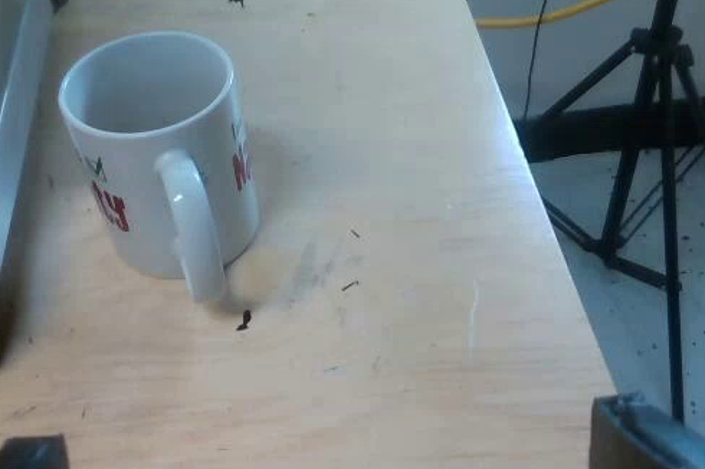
**Question:** How wide is the white mug at x=148, y=137, for grasping purposes?
A. 117 millimetres
B. 176 millimetres
C. 266 millimetres
D. 78 millimetres
**Answer:** D

**Question:** How far would I have to move to get from the black tripod at x=646, y=107 to the white mug at x=148, y=137 in a straight line?
A. 323 millimetres
B. 1004 millimetres
C. 688 millimetres
D. 471 millimetres
**Answer:** B

**Question:** how far away is the white mug at x=148, y=137 from the camera in this shot
A. 124 millimetres
B. 383 millimetres
C. 218 millimetres
D. 70 millimetres
**Answer:** B

**Question:** camera to the bare table at x=416, y=396 distance pls
A. 393 millimetres
B. 817 millimetres
C. 1698 millimetres
**Answer:** A

